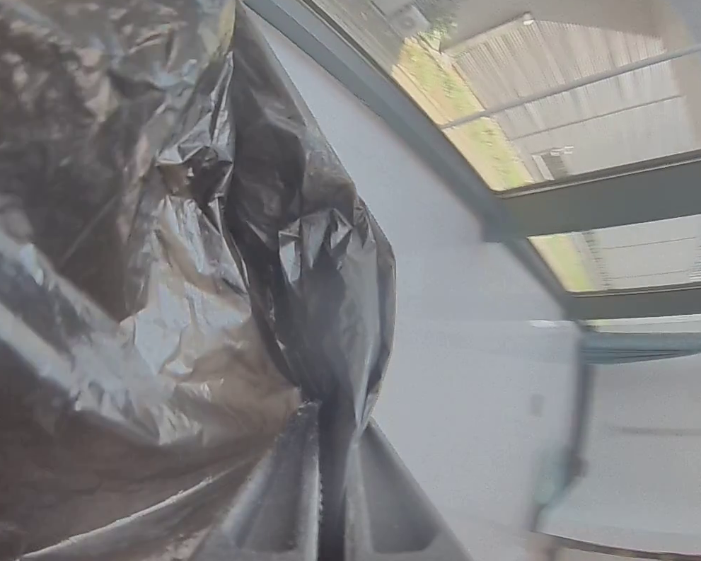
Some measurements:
Q: From the camera's viewpoint, is the spot at pixel <514, 295> closer in than the spot at pixel <431, 487>?
A: No
Q: From the camera's viewpoint, is the spot at pixel <383, 108> closer in than the spot at pixel <473, 189>?
A: Yes
Q: From the camera's viewpoint, is the spot at pixel <615, 151> closer in than the spot at pixel <482, 301>?
A: Yes
Q: What's the distance between the spot at pixel <615, 151> and the spot at pixel <473, 189>? Answer in mm. A rough figure will do. Digits only.
A: 516
Q: How far does the camera sit from the spot at pixel <496, 120>? Answer in mm. A rough figure will do. Digits only.
A: 989
